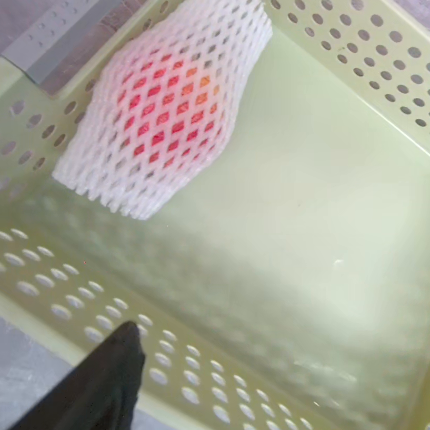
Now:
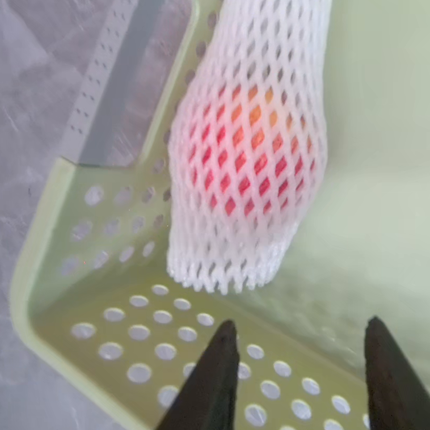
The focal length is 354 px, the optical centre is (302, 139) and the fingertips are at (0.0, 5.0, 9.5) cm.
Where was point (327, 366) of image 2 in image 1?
[157, 312]
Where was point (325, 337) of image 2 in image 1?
[160, 287]
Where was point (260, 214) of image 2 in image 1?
[178, 155]
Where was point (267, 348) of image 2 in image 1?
[106, 287]
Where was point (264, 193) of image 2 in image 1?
[189, 141]
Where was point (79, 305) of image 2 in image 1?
out of view
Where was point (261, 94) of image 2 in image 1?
[213, 69]
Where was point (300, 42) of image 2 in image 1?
[247, 50]
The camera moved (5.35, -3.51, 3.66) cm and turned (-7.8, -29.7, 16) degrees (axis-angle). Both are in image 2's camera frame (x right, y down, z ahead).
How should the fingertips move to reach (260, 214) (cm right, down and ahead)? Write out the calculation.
Same point in image 1: (178, 155)
Lens distortion: small
With the camera's turn undone = (178, 155) rotated by (7.8, 29.7, -16) degrees = (367, 113)
Shift in x = 367 − 260 = 107 px
Pixels from centre = 367 − 302 = 65 px
Depth = (focal length × move right − pixels from centre × move ahead) ÷ shift = (354 × 5.35 − 65 × 3.66) ÷ 107 = (1893.9 − 237.9) ÷ 107 = 1656 ÷ 107 = 15.5 cm
Right of the camera ≈ -1.9 cm
Down from the camera ≈ 3.1 cm
From the fingertips = (right, down, depth) − fingertips = (-1.9, 3.1, 15.5) − (0.0, 5.0, 9.5) = (-1.9, -1.9, 6.0) cm
Between the fingers? no
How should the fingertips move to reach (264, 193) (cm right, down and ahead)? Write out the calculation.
Same point in image 1: (189, 141)
Lens distortion: small
With the camera's turn undone = (189, 141) rotated by (7.8, 29.7, -16) degrees = (373, 97)
Shift in x = 373 − 264 = 109 px
Pixels from centre = 373 − 302 = 71 px
Depth = (focal length × move right − pixels from centre × move ahead) ÷ shift = (354 × 5.35 − 71 × 3.66) ÷ 109 = (1893.9 − 259.86) ÷ 109 = 1634.04 ÷ 109 = 15.0 cm
Right of the camera = (x − centre x) × depth ÷ focal length = (264 − 302) × 15.0 ÷ 354 = -1.6 cm
Down from the camera = (y − centre y) × depth ÷ focal length = (193 − 139) × 15.0 ÷ 354 = 2.3 cm
From the fingertips = (right, down, depth) − fingertips = (-1.6, 2.3, 15.0) − (0.0, 5.0, 9.5) = (-1.6, -2.7, 5.5) cm
Between the fingers? no
